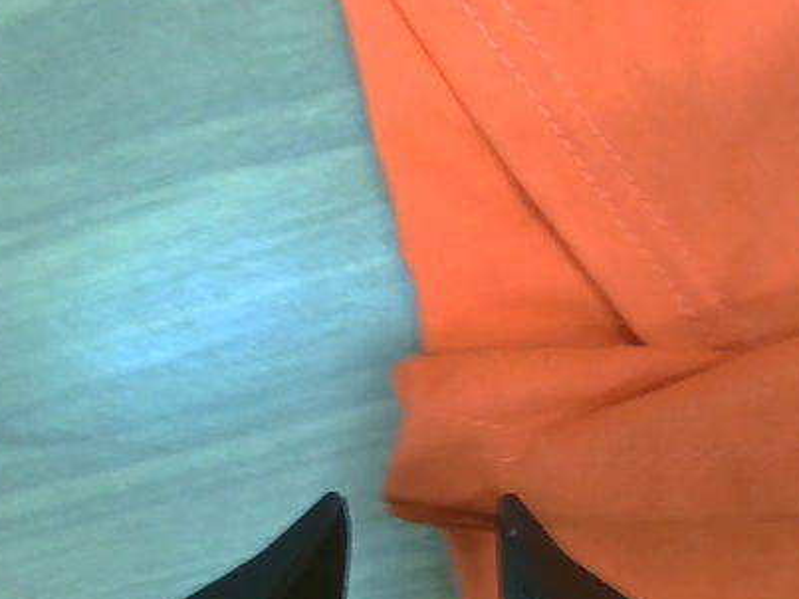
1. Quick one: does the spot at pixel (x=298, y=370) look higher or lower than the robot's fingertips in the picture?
Higher
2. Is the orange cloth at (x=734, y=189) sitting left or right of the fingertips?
Right
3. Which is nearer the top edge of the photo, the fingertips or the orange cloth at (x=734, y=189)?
The orange cloth at (x=734, y=189)
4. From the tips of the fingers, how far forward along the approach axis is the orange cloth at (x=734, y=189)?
Approx. 49 mm
